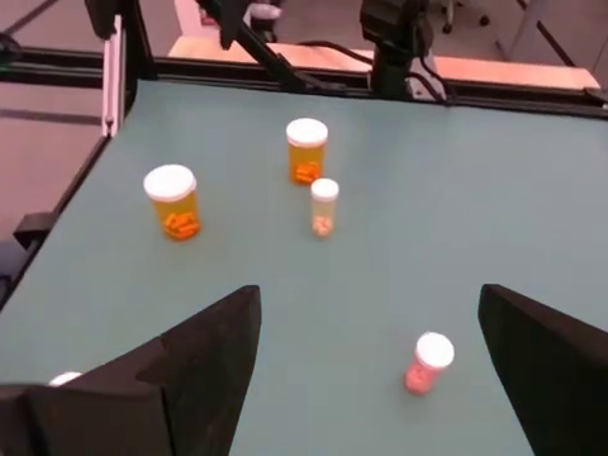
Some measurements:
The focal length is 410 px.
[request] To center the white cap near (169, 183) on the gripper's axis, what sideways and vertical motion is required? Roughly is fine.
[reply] Left 16 centimeters; down 4 centimeters
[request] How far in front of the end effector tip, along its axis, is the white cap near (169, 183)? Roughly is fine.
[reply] Approximately 28 centimeters
